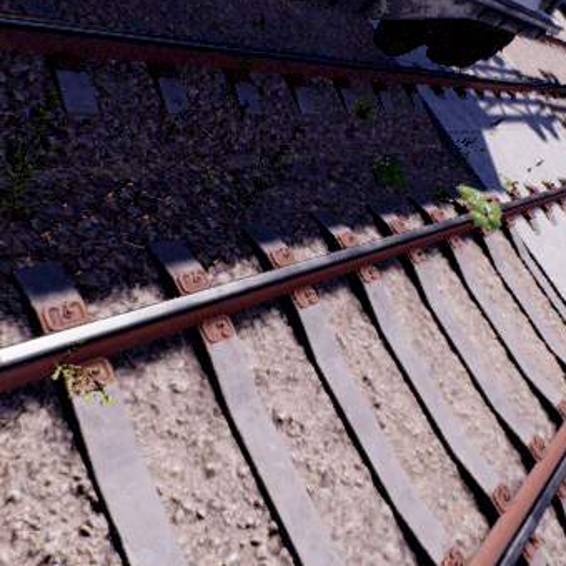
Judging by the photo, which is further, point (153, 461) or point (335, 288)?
point (335, 288)

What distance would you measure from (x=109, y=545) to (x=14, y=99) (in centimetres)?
246

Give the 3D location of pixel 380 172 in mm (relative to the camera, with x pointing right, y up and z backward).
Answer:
(938, 1077, -4998)

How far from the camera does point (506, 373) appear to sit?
483 cm

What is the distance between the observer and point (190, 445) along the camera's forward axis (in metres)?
2.78

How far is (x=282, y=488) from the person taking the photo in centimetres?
287

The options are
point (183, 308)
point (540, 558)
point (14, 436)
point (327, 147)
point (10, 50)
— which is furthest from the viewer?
point (327, 147)

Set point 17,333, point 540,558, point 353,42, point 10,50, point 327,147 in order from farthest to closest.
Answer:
point 353,42 → point 327,147 → point 540,558 → point 10,50 → point 17,333

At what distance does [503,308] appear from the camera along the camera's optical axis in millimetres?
5384

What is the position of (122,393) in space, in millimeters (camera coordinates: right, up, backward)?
(-776, -522, -2666)

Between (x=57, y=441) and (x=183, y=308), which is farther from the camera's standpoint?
(x=183, y=308)

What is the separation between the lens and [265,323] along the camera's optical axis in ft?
11.2

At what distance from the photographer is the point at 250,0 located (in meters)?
5.35

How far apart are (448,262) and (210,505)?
340 centimetres

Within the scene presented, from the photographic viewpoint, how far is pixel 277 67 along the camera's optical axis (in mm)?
4826

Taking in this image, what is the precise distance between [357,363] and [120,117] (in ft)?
7.69

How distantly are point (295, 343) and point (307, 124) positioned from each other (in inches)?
94.8

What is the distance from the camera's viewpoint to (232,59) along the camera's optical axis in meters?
4.40

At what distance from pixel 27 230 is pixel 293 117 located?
2807 mm

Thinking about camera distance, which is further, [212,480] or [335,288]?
[335,288]

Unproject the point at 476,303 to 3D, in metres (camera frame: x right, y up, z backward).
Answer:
(1.85, -0.18, -5.07)

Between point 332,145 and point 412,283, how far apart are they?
1574mm

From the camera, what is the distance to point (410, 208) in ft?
17.1
